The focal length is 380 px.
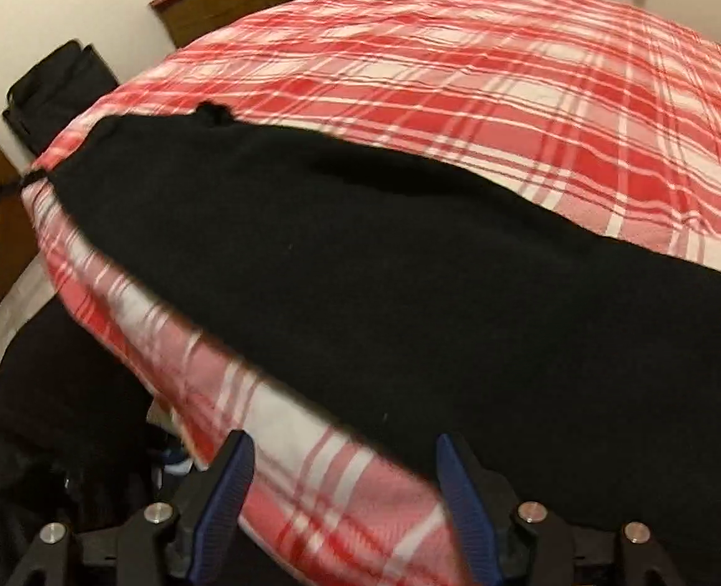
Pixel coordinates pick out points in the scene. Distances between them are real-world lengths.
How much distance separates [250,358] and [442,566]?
11.6 centimetres

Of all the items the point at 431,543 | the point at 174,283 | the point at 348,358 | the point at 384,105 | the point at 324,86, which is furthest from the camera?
the point at 324,86

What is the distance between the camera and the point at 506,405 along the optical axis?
0.12 metres

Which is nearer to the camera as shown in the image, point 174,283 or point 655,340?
point 655,340

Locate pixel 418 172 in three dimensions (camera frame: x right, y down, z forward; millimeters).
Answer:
(31, -66, 200)

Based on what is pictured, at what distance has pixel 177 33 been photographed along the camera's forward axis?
158.8 centimetres

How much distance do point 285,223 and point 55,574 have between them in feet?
0.61

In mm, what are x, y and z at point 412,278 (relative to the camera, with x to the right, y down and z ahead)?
(22, -7, 161)

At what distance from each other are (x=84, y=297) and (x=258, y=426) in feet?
0.72

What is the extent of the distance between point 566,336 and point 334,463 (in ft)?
0.33

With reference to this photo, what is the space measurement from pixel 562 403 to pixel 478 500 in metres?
0.06

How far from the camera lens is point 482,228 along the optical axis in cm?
16.9

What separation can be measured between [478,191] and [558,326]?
84 millimetres

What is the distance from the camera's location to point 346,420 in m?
0.14

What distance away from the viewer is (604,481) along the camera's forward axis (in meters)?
0.09

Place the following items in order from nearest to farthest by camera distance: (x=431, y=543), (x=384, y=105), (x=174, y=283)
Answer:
(x=431, y=543) < (x=174, y=283) < (x=384, y=105)

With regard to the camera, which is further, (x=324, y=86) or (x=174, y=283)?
(x=324, y=86)

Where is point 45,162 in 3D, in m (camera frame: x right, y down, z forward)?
(-0.490, -0.231, 0.426)

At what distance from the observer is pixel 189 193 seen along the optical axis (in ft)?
0.80

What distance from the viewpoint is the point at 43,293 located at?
1.27 m

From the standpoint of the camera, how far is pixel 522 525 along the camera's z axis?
2.54 inches

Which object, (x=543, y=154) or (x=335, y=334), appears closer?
(x=335, y=334)

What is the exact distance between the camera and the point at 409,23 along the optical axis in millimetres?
445
